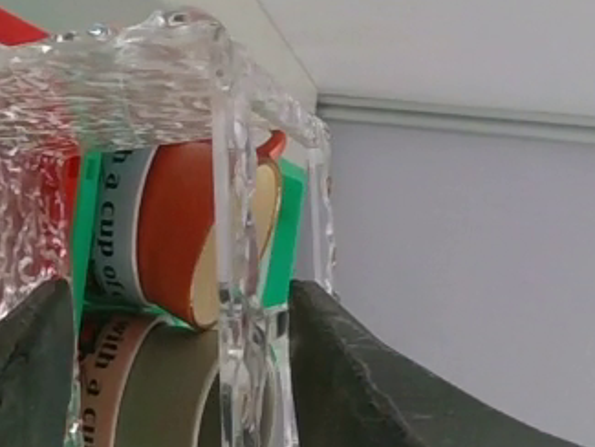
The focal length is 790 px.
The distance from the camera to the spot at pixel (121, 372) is twenty-six centimetres.
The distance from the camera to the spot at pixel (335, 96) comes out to one hundred three centimetres.
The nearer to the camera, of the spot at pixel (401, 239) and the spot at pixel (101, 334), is the spot at pixel (101, 334).
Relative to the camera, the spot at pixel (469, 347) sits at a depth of one hundred one centimetres.
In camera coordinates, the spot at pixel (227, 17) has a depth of sixty centimetres.
